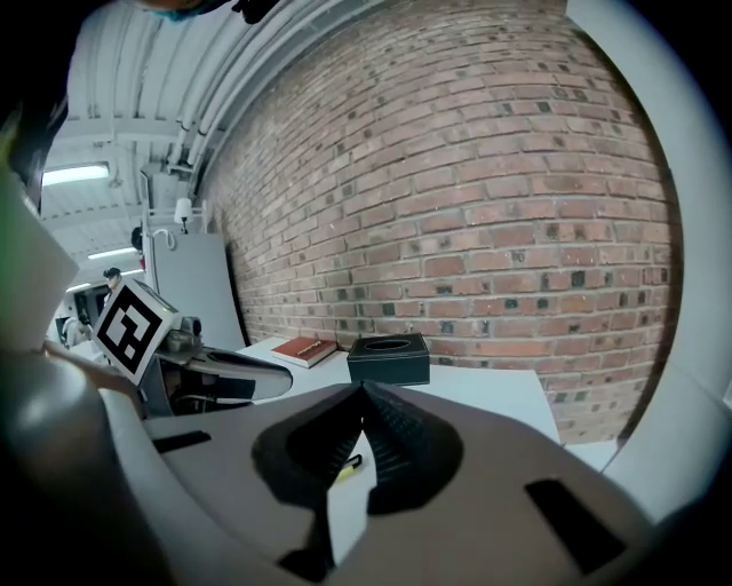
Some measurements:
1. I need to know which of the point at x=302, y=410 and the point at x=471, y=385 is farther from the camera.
point at x=471, y=385
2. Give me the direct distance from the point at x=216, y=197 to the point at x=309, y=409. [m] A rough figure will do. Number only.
1.94
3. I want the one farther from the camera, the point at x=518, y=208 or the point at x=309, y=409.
point at x=518, y=208
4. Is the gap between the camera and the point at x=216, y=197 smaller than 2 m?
Yes
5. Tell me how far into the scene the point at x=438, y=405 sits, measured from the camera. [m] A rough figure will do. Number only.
0.07
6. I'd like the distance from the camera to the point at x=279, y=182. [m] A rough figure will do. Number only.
0.68
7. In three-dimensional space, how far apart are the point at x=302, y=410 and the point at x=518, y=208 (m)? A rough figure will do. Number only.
0.52
